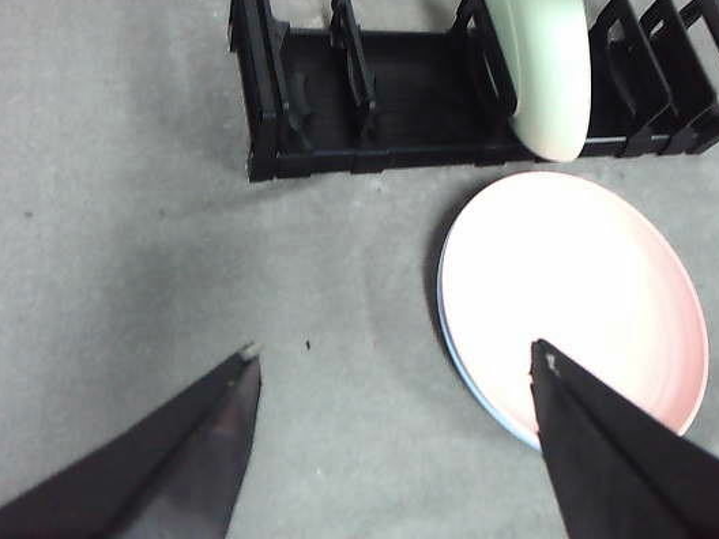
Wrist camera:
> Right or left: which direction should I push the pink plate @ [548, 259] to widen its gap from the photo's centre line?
Right.
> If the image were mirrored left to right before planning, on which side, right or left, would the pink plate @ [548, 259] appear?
Left.
